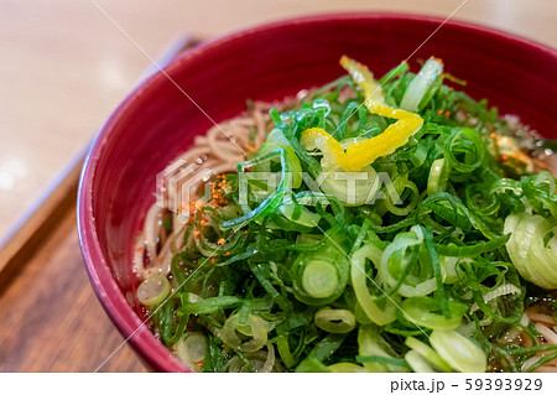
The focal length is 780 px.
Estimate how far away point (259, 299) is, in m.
0.191
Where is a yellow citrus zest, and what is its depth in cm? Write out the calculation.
Pixel: (369, 145)
Edge pixels: (324, 167), (385, 104)
Size in the image = sqrt((385 - 324)**2 + (167 - 104)**2) = 88 px
Actual size ~ 2.2 cm
Distance from the camera = focal length * actual size / size in the image = 780 * 2.2 / 88 = 19.5 cm
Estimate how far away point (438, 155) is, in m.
0.205
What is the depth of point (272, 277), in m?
0.189
